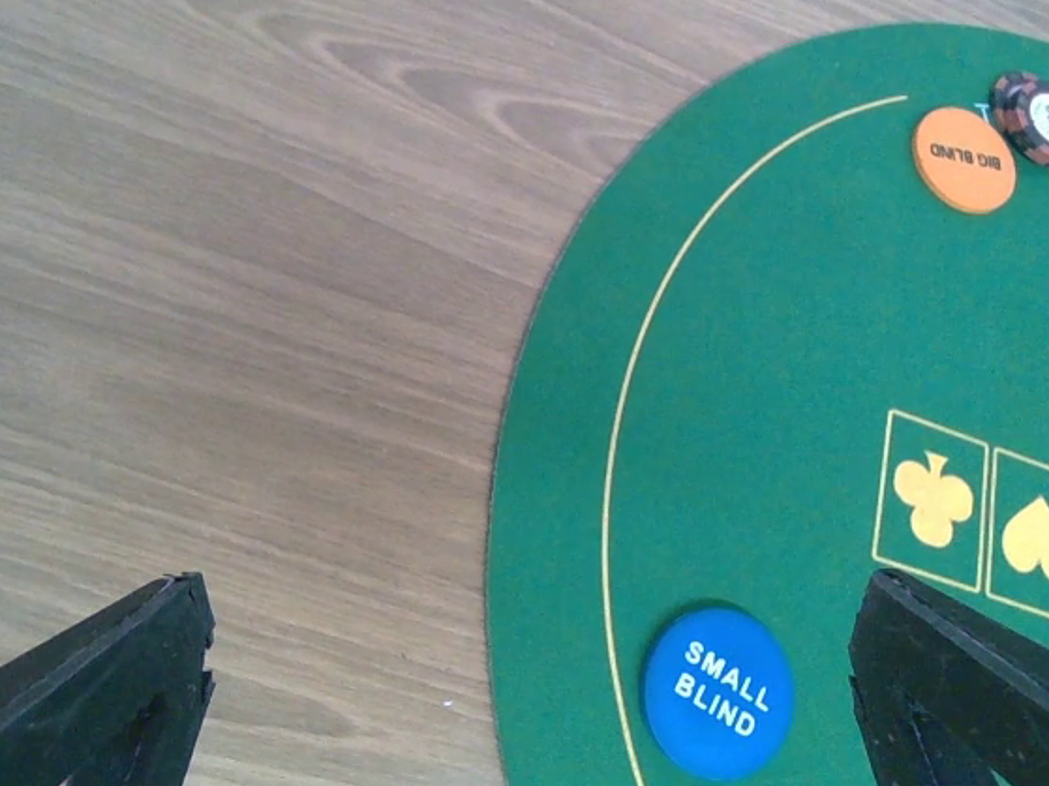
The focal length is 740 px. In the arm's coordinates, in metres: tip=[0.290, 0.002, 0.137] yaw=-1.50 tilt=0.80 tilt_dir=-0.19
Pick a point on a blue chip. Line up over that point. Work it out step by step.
Blue chip: at (719, 674)
Going straight down, the gripper lands at: (419, 613)
Offset right in the picture ≈ 0.090 m
Offset up in the picture ≈ -0.018 m
Picture right, in the arm's axes = (cos(yaw), sin(yaw)) = (cos(-1.50), sin(-1.50)) = (0.071, -0.997)
Picture up, in the arm's axes = (-sin(yaw), cos(yaw)) = (0.997, 0.071)
Move = offset right × picture right + offset up × picture up = 0.090 × (0.071, -0.997) + (-0.018) × (0.997, 0.071) = (-0.012, -0.091) m
Goal = tip + move = (0.290, 0.002) + (-0.012, -0.091) = (0.278, -0.089) m
Distance to move = √((-0.012)² + (-0.091)²) = 0.092 m
Lined up already (within 0.02 m)? 0.092 ≥ 0.02, so no
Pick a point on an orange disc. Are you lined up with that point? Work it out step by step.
Orange disc: at (961, 154)
Going straight down, the gripper lands at: (419, 613)
Offset right in the picture ≈ 0.220 m
Offset up in the picture ≈ 0.179 m
Picture right, in the arm's axes = (cos(yaw), sin(yaw)) = (cos(-1.50), sin(-1.50)) = (0.071, -0.997)
Picture up, in the arm's axes = (-sin(yaw), cos(yaw)) = (0.997, 0.071)
Move = offset right × picture right + offset up × picture up = 0.220 × (0.071, -0.997) + 0.179 × (0.997, 0.071) = (0.194, -0.207) m
Goal = tip + move = (0.290, 0.002) + (0.194, -0.207) = (0.484, -0.205) m
Distance to move = √(0.194² + (-0.207)²) = 0.284 m
Lined up (within 0.02 m)? 0.284 ≥ 0.02, so no
